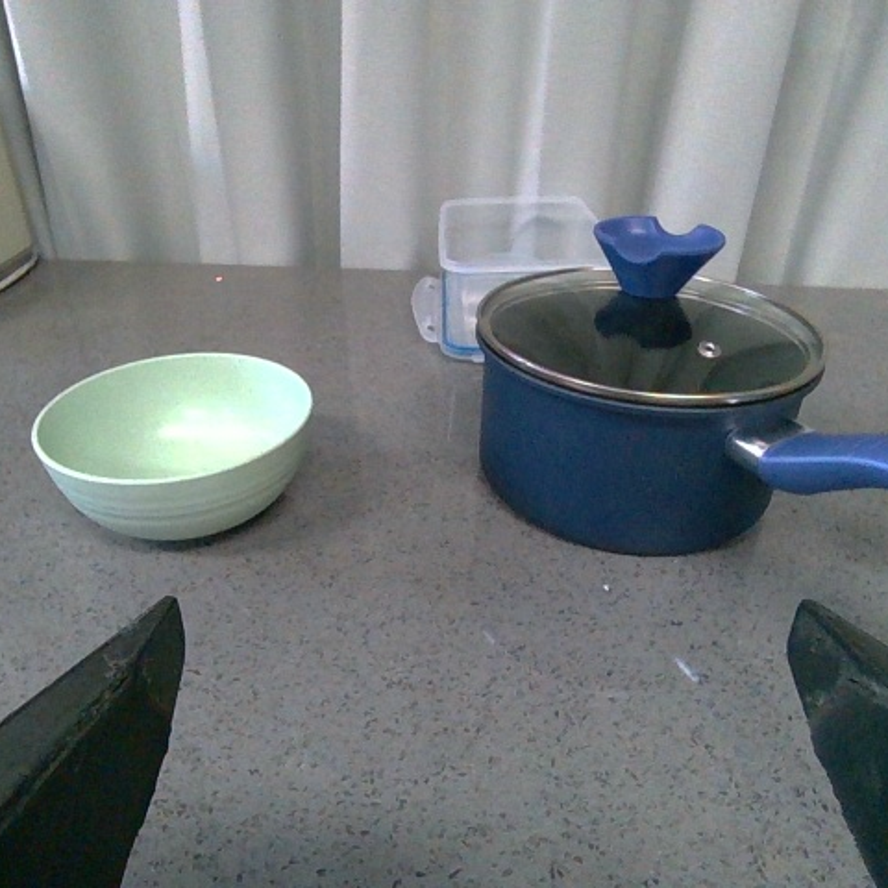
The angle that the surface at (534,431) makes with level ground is 85°.
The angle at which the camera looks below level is 30°.
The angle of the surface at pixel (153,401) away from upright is 20°.
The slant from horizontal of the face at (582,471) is 85°.
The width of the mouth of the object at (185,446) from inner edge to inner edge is 126 mm.
